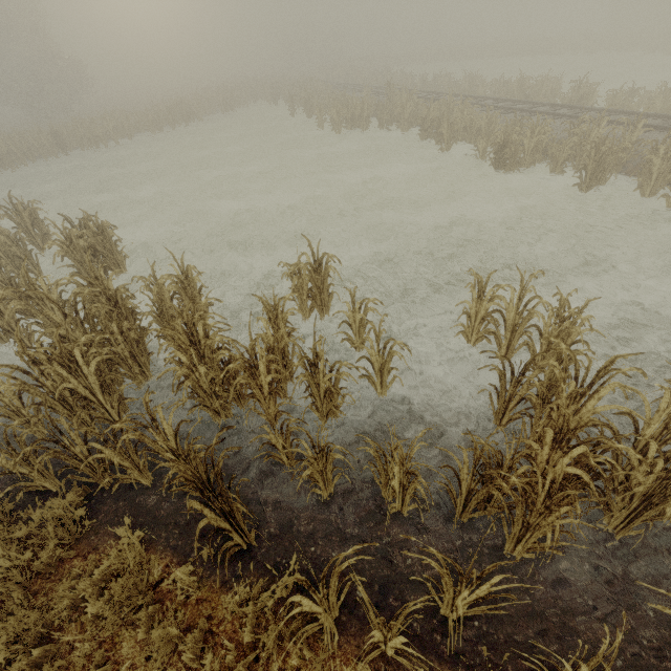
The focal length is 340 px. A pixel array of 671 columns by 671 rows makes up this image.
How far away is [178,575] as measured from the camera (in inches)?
135

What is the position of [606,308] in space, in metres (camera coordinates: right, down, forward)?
(5.34, -0.53, 6.61)

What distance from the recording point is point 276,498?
4355 mm

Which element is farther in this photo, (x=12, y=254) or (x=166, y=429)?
(x=12, y=254)

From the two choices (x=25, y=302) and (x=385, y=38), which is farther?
(x=385, y=38)

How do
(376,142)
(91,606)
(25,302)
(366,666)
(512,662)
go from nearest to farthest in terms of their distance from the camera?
1. (366,666)
2. (512,662)
3. (91,606)
4. (25,302)
5. (376,142)

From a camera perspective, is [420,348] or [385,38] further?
[385,38]

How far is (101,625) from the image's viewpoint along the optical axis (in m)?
3.21

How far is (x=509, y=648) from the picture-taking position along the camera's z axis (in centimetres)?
310

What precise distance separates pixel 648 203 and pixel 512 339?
8542 mm

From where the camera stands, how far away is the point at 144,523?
4.27m

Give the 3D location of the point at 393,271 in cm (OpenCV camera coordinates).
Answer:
(147, -163, 849)

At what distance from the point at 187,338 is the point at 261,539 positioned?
2.78m

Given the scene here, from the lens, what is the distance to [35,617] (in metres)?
3.40

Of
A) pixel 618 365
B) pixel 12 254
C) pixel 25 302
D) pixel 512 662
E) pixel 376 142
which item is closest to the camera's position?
pixel 512 662

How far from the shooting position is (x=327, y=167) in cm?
1619

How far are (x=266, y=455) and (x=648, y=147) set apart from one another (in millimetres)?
15219

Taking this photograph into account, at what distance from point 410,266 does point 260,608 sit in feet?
24.2

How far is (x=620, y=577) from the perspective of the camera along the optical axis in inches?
135

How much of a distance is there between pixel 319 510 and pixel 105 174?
22.5m

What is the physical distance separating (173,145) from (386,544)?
90.9ft

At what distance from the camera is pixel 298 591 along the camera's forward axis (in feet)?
11.7
